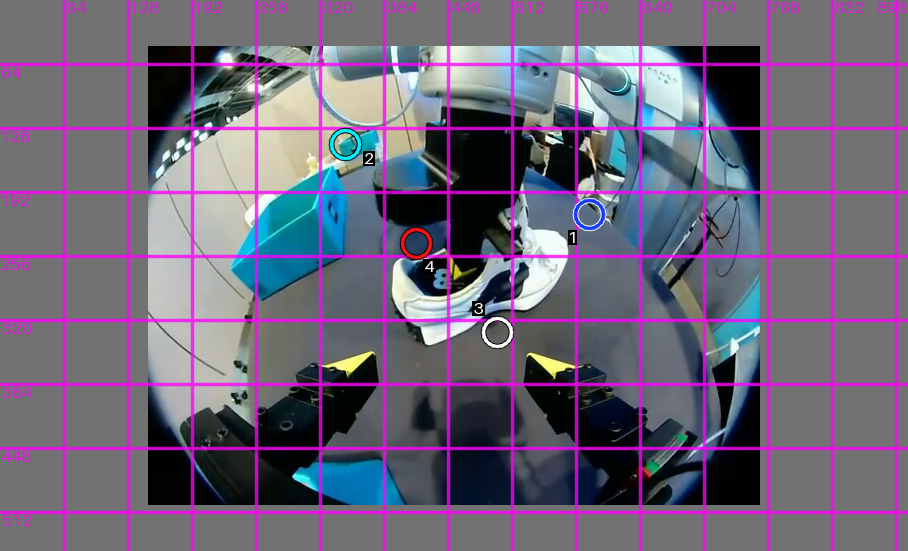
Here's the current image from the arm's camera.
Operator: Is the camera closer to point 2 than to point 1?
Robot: No
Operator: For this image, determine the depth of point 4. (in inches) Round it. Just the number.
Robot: 16
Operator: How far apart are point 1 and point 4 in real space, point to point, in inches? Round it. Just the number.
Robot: 18
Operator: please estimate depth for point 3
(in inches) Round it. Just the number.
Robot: 11
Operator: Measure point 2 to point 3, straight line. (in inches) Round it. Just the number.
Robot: 68
